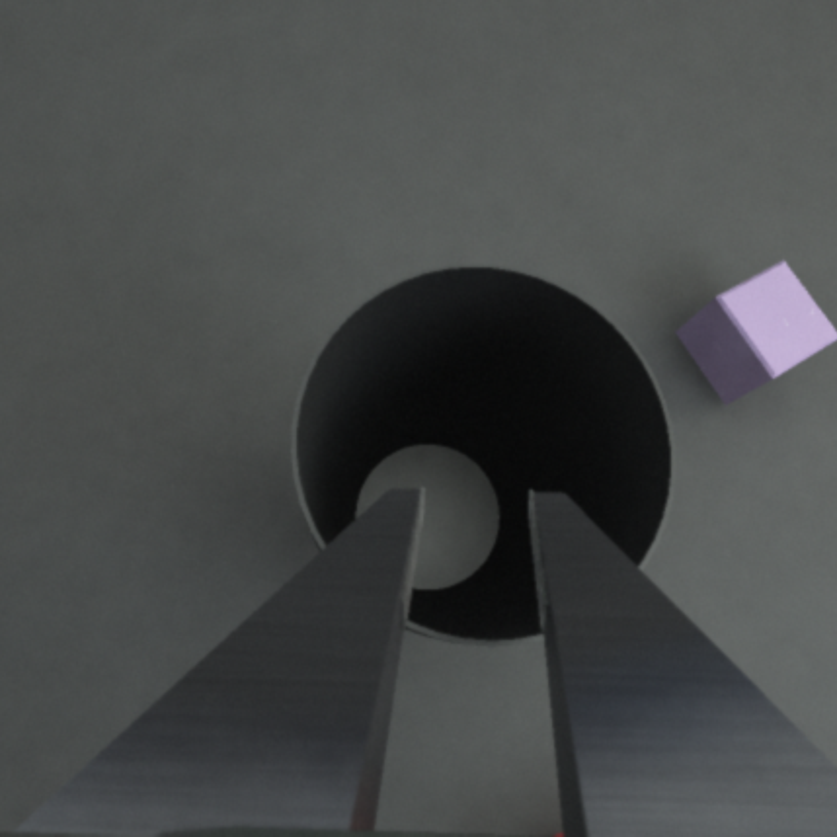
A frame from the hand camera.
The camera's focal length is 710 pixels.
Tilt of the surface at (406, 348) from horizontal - 86 deg
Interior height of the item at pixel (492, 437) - 4.9 in
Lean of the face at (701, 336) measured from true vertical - 0 deg
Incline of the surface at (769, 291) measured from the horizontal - 0 deg
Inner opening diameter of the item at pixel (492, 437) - 3.5 in
